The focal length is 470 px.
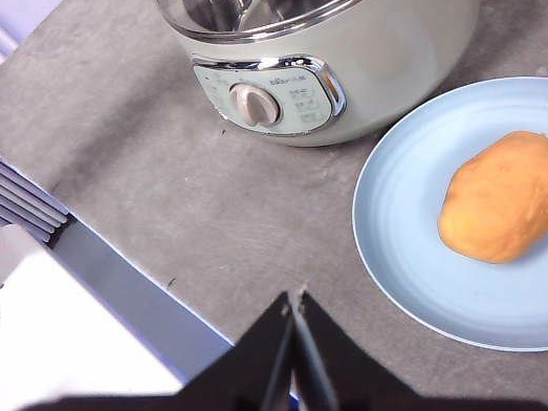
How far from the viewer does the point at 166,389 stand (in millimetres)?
360

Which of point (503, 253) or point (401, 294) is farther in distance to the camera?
point (401, 294)

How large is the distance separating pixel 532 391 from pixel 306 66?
240mm

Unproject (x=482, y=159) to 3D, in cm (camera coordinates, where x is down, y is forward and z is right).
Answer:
(-2.8, 28.4, 12.7)

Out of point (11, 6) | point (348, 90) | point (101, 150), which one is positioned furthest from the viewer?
point (11, 6)

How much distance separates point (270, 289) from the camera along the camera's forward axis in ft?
1.200

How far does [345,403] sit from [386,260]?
264mm

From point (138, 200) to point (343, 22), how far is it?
27.5 cm

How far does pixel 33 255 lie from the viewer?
498 millimetres

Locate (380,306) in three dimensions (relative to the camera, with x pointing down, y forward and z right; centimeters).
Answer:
(7.0, 32.3, 7.4)

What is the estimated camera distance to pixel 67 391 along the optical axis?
1.300ft

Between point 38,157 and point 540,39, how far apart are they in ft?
1.789

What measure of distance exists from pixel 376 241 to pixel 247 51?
15.9 centimetres

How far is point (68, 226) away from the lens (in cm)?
164.9

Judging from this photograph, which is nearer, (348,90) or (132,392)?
(348,90)

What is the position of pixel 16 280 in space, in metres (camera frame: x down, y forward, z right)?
(0.076, 0.489, -0.259)

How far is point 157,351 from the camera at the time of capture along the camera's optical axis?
38.6 centimetres

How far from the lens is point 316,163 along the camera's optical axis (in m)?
0.410

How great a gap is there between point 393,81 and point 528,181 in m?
0.120

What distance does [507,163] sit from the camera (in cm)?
27.5

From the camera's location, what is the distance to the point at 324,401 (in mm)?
84

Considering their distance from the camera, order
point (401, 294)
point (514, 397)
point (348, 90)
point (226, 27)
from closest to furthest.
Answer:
point (514, 397) → point (401, 294) → point (348, 90) → point (226, 27)

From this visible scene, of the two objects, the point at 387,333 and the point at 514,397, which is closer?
the point at 514,397
